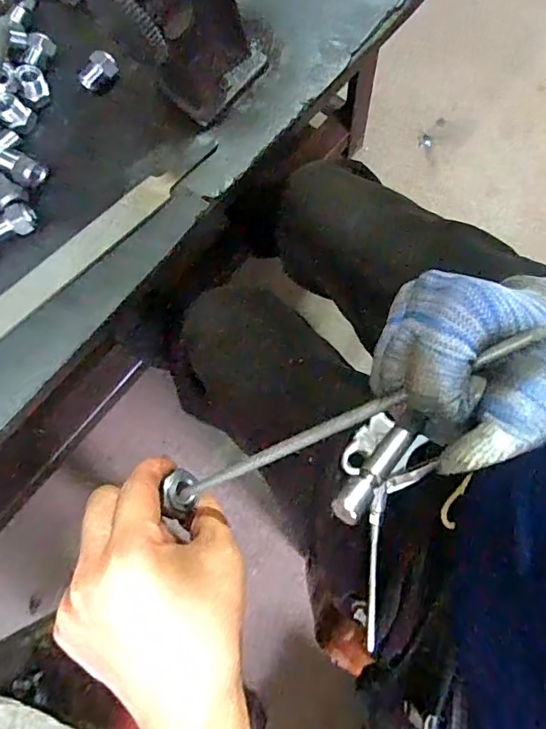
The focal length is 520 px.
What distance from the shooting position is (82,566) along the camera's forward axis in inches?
10.68

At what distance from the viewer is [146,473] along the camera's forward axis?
292 mm

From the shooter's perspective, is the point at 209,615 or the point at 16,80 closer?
the point at 209,615

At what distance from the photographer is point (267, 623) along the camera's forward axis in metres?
0.909

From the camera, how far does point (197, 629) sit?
0.261 m

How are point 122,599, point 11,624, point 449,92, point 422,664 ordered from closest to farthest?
point 122,599, point 422,664, point 11,624, point 449,92

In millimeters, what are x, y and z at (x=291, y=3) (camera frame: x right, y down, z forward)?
(15, -316, 397)

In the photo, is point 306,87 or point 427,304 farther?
point 306,87

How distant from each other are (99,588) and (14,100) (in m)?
0.337

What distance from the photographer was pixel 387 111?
0.985m

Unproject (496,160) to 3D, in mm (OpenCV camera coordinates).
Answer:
(483, -442, 1010)

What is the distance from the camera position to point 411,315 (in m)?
0.227

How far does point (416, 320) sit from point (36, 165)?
31.0 centimetres

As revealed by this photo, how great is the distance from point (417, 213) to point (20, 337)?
33.9cm

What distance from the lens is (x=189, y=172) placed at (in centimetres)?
38.0

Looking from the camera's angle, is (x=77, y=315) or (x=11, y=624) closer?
(x=77, y=315)

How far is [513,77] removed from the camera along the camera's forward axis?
1043 mm

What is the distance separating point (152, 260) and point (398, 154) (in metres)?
0.789

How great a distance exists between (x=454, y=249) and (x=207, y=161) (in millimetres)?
242

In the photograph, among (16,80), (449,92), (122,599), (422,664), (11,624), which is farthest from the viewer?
(449,92)

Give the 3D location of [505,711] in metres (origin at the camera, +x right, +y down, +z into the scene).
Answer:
(0.152, 0.213, 0.379)

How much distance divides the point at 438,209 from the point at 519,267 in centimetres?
59.1

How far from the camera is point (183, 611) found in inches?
10.22
